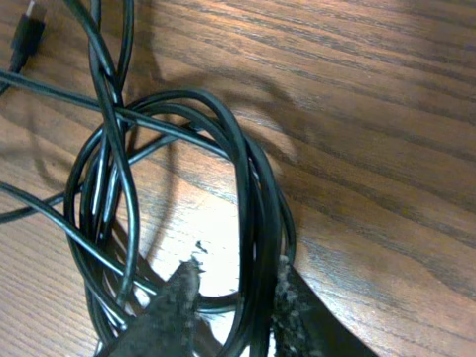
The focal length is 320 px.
Tell me how the hand must move, in its own frame, to be at the plug located at [29, 36]. Report lengths in centimetres.
9.9 cm left, 6.9 cm up and 10.1 cm forward
